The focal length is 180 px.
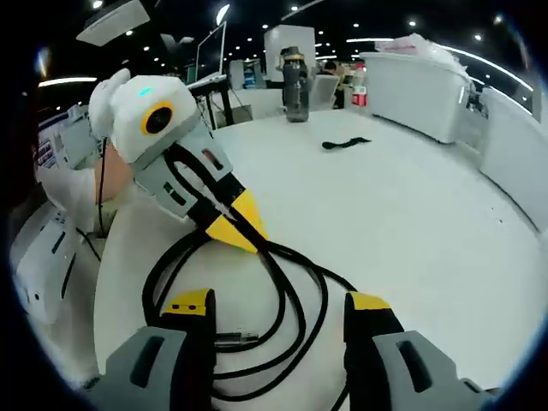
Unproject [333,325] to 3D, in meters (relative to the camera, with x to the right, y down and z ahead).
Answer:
(0.036, 0.086, 0.105)

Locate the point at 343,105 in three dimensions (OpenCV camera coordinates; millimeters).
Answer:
(991, -1641, 2542)

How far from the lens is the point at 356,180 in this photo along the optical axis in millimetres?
245

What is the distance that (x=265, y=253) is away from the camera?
0.515 feet

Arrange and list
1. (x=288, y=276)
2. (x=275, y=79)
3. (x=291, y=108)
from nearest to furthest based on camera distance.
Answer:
1. (x=288, y=276)
2. (x=291, y=108)
3. (x=275, y=79)

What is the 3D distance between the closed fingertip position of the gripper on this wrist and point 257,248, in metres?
0.050

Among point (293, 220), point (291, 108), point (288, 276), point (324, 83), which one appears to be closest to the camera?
point (288, 276)

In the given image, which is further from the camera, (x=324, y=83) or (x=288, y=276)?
(x=324, y=83)

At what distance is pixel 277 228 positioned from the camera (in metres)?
0.184

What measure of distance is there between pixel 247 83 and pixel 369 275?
249.82 inches

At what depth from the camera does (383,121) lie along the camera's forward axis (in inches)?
21.88

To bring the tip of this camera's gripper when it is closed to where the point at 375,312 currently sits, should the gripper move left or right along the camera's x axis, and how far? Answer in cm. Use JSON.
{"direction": "right", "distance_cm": 3.7}

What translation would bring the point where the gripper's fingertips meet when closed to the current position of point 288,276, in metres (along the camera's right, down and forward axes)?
(-0.007, 0.002, 0.013)

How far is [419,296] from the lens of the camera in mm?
107

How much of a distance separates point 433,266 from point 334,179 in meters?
0.175

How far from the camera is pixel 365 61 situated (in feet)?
1.584

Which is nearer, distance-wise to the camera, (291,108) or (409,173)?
(409,173)

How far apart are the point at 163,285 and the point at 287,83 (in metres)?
0.549

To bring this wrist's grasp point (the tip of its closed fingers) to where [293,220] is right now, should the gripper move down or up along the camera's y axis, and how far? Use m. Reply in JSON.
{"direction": "up", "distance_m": 0.040}

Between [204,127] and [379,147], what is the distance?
13.74 inches

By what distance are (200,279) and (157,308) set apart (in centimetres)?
5.1

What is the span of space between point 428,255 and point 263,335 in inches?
6.67

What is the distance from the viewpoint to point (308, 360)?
0.285 feet

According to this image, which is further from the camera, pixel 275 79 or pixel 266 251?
pixel 275 79

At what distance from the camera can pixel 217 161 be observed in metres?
0.146

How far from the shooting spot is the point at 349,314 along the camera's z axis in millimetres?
82

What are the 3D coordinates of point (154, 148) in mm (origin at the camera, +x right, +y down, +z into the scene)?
(-103, -46, 113)
